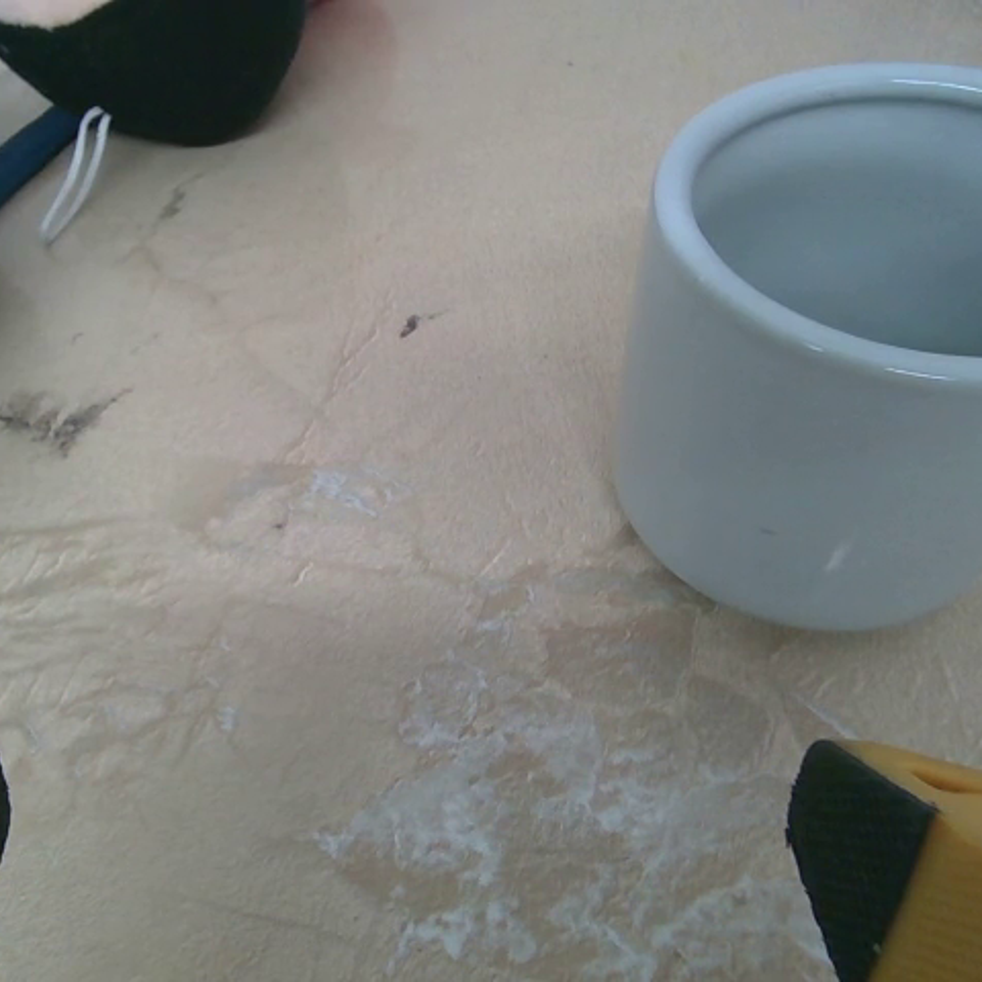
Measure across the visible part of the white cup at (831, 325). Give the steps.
Physical size ~ 9.8 cm
Edge pixels: (831, 66), (831, 629)
Apparent size = 629 - 66 = 563 px
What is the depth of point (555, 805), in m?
0.142
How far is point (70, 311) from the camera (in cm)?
23.7
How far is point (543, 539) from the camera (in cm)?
17.4
